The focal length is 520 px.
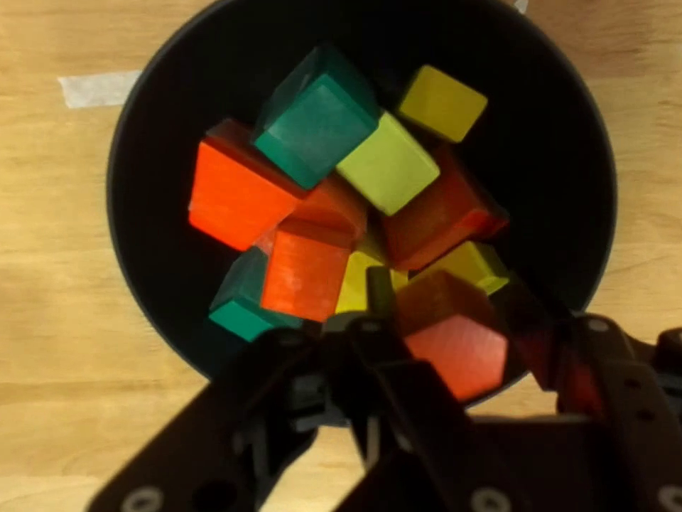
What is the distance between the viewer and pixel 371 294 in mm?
149

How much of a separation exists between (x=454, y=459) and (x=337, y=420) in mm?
51

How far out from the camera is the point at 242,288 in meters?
0.209

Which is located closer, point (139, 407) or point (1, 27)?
point (1, 27)

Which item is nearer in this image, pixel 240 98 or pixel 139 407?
pixel 240 98

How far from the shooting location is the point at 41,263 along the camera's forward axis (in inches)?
10.51

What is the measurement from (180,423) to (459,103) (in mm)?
150

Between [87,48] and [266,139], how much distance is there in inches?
3.81

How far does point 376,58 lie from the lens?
20.6 cm

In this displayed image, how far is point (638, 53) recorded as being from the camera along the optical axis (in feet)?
0.674

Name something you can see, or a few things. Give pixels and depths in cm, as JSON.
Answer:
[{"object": "orange block", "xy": [305, 281], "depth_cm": 19.3}, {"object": "yellow block", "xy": [352, 281], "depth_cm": 20.8}, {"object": "tilted red block", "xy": [458, 349], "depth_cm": 15.6}, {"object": "dark red block", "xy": [437, 212], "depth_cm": 20.0}, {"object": "round black bowl", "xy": [153, 212], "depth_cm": 19.3}, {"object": "bright orange-red block", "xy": [238, 195], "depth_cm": 18.9}]

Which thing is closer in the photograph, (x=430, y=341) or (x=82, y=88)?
(x=430, y=341)

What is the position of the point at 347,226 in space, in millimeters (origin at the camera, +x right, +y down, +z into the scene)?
(3, -11, 201)

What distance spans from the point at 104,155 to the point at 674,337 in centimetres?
22.9

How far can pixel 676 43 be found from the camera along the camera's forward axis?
0.666ft

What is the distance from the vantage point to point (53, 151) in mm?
239

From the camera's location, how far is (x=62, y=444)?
32.6 cm

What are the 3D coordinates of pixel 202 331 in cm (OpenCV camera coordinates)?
(-5.5, 3.0, 21.1)
